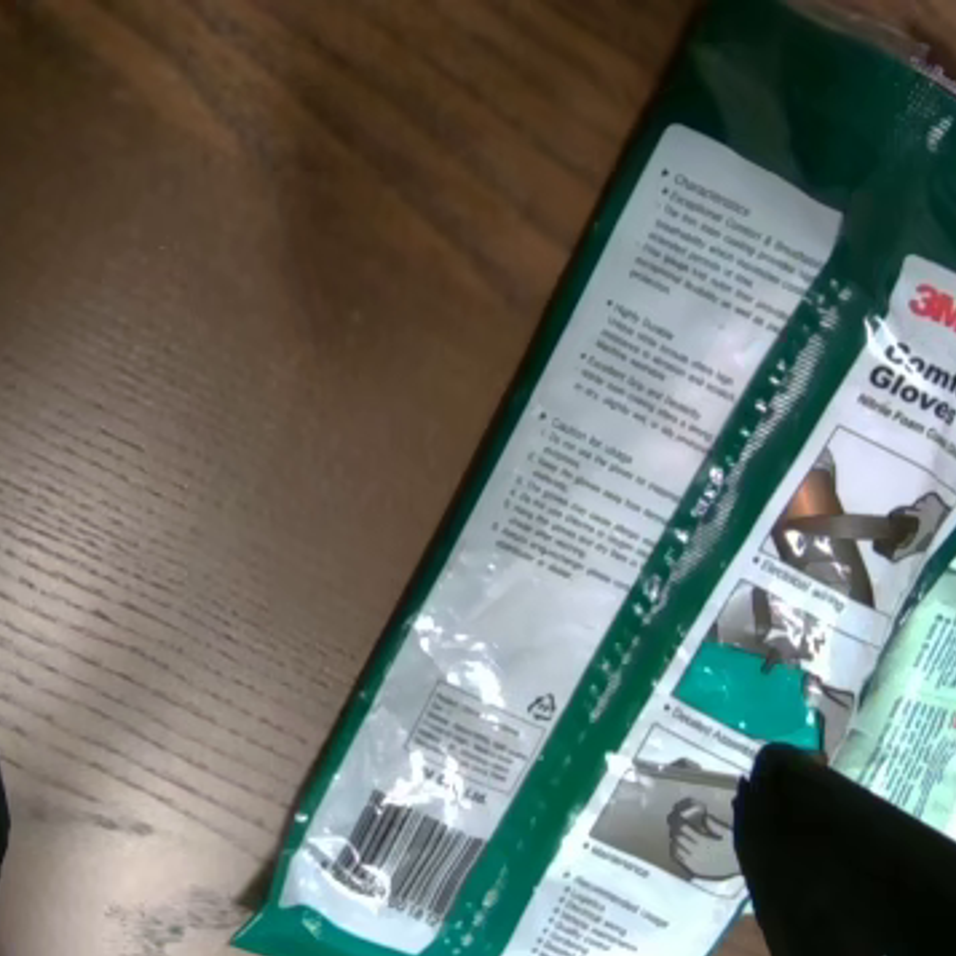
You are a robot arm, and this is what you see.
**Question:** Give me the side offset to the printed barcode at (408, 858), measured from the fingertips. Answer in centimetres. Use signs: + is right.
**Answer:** 1.3

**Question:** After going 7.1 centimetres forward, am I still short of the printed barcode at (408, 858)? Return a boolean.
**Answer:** True

